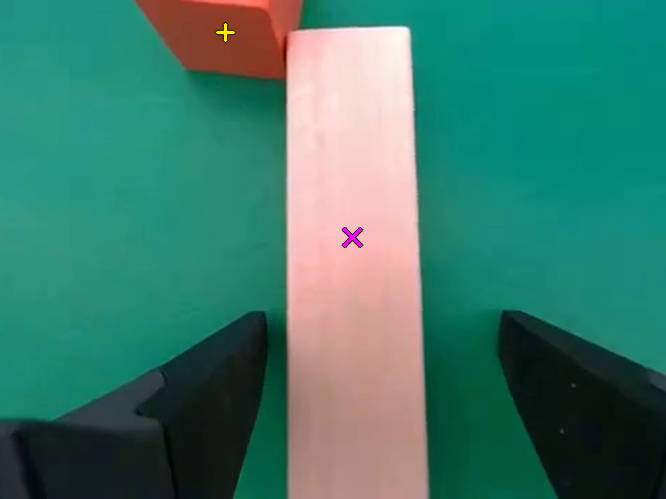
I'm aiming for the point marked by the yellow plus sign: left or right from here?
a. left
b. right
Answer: a
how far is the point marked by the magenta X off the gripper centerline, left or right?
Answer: 0.007 m to the left
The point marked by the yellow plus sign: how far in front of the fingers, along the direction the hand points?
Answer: 0.015 m
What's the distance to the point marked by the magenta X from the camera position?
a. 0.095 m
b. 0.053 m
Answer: a
